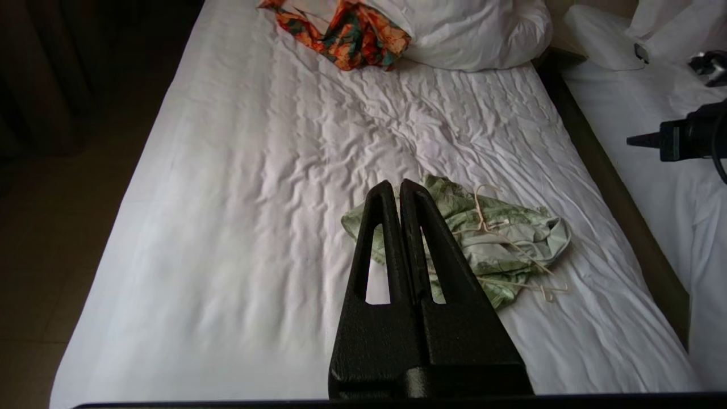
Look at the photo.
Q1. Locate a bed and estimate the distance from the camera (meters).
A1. (x=255, y=199), 0.71 m

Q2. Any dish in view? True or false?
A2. false

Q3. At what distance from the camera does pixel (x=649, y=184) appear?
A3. around 1.45 m

